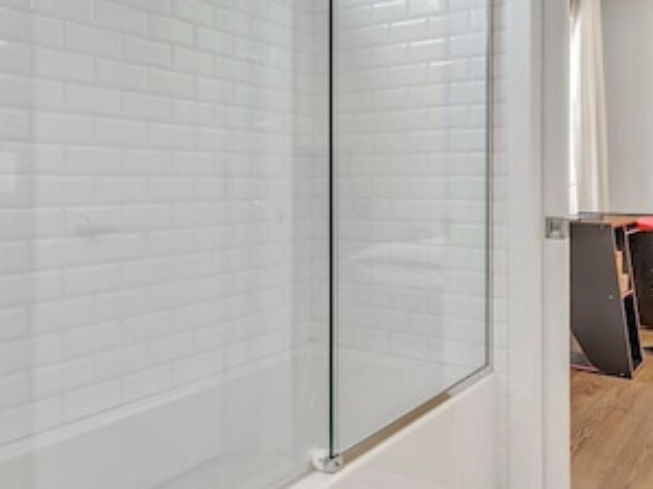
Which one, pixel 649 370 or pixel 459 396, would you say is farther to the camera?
pixel 649 370

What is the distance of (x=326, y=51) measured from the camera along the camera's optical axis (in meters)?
1.92

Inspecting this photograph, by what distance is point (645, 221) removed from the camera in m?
3.74

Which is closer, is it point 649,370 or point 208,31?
point 208,31

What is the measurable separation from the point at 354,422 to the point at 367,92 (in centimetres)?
93

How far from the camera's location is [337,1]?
73.7 inches

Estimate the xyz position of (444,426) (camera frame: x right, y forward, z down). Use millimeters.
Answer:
(315, 1741, 475)

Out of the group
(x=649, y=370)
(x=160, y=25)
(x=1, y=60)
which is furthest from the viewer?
(x=649, y=370)

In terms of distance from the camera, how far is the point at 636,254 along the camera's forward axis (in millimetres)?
4113

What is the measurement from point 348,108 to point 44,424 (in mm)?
1125

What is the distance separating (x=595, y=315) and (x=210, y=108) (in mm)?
2251

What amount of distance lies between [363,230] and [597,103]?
365 centimetres

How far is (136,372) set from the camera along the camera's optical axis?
1.95 m

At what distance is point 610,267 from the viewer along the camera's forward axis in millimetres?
3159

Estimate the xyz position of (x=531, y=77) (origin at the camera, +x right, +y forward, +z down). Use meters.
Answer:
(0.60, 1.86, -0.49)

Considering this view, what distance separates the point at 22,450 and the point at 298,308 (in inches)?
31.6

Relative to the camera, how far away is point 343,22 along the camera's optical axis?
6.12 ft

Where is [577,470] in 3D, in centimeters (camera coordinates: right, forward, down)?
(91, 233, 81)

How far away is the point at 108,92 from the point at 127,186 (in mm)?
261

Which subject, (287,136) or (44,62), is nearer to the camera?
(44,62)

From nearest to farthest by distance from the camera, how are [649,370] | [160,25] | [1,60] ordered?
[1,60] → [160,25] → [649,370]

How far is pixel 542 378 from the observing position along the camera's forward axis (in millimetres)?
1949

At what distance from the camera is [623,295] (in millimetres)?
3259
